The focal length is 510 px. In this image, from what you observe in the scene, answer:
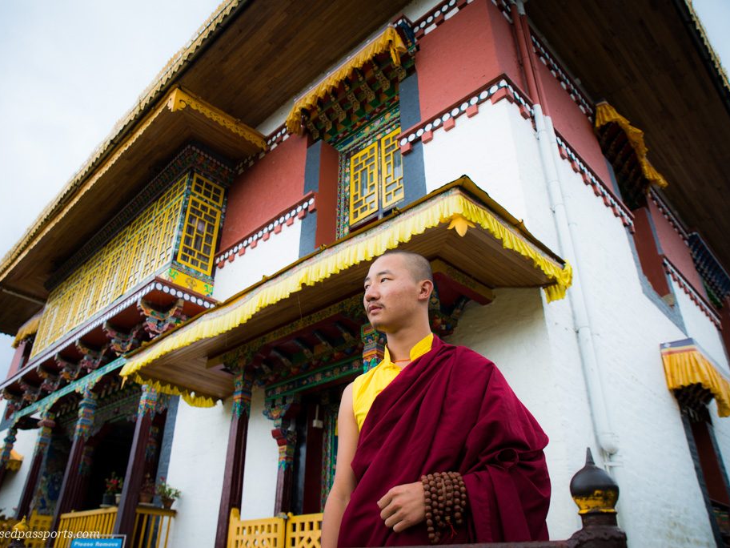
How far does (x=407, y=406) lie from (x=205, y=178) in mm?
7420

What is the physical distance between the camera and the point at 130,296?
270 inches

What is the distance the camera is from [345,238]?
12.3 ft

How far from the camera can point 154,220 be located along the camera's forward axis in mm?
8139

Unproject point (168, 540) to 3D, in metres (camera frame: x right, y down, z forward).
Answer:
(-2.43, 3.28, 6.20)

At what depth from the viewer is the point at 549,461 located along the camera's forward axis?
3550 millimetres

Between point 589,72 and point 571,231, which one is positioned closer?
point 571,231

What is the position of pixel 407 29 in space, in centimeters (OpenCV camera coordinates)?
(50, -293, 611)

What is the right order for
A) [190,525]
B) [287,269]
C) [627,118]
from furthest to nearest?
1. [627,118]
2. [190,525]
3. [287,269]

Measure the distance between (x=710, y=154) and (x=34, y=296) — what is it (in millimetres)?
14218

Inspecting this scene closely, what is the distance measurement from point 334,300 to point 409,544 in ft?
10.0

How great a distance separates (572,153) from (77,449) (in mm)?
7879

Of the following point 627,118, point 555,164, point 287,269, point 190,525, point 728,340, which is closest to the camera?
point 287,269

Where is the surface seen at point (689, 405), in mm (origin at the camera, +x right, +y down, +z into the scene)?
(3938, 1600, 6284)

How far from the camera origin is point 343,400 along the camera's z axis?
1916 millimetres

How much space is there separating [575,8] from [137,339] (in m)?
7.33

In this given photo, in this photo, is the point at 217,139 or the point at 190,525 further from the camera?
the point at 217,139

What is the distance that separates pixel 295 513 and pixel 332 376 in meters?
1.45

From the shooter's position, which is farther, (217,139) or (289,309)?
(217,139)

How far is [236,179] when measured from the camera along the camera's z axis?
8.43 m

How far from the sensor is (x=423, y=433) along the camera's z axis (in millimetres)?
1468

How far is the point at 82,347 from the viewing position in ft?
25.6

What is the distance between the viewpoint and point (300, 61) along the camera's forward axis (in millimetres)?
7445
